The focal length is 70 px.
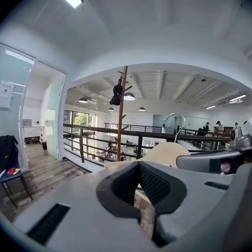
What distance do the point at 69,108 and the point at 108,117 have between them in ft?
11.771

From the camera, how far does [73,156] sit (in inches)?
72.34

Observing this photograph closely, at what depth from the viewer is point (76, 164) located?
158.4cm

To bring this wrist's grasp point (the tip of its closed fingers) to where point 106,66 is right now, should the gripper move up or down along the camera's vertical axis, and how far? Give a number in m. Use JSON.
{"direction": "up", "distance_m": 1.292}

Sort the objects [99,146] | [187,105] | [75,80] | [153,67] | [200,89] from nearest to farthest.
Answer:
[153,67], [75,80], [200,89], [187,105], [99,146]

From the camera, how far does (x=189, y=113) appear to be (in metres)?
4.896

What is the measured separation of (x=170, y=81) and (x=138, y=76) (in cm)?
191.0

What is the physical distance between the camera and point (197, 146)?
293.7 centimetres

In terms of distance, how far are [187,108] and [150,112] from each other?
10.916ft

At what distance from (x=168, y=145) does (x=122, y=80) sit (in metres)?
0.775

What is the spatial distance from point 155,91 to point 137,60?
4394mm

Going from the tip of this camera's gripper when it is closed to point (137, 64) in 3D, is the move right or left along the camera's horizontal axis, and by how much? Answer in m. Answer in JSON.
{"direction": "right", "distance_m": 0.138}

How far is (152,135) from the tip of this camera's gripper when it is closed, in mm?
1001

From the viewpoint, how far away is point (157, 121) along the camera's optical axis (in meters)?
6.077

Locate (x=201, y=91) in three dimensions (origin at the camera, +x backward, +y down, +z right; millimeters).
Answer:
(-2988, -2177, 4580)

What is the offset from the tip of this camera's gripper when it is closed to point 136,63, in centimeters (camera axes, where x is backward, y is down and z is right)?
(-96.3, -115.0, 12.8)

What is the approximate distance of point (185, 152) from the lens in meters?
0.111

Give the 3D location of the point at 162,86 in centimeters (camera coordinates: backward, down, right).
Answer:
(-402.4, -258.7, 227.1)

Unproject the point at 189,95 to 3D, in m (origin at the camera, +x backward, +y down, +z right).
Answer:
(-3.988, -2.226, 4.485)

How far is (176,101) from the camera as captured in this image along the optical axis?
5.044 metres

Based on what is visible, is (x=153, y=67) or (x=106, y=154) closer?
(x=153, y=67)

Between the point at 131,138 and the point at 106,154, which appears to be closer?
the point at 131,138

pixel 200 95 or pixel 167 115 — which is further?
pixel 167 115

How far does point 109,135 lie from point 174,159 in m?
7.183

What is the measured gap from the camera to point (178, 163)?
0.108 metres

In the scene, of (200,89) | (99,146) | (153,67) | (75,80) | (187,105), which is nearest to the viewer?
(153,67)

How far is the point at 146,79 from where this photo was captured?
365.5 centimetres
